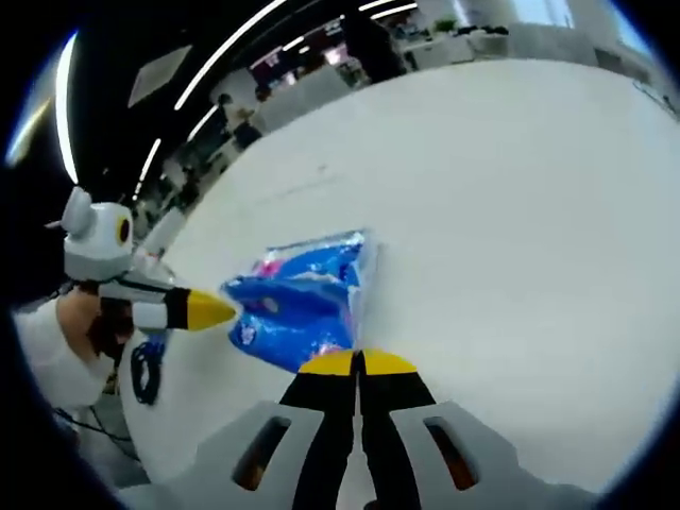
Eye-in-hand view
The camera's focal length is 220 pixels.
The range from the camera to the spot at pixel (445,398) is 3.5 in.
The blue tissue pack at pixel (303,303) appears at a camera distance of 5.9 in.
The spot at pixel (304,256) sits 7.5 in from the camera.
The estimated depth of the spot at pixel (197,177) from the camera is 158.1 in.
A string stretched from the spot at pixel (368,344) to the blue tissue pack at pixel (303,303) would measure 2.1 in.
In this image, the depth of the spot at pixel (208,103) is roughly 131.6 in.
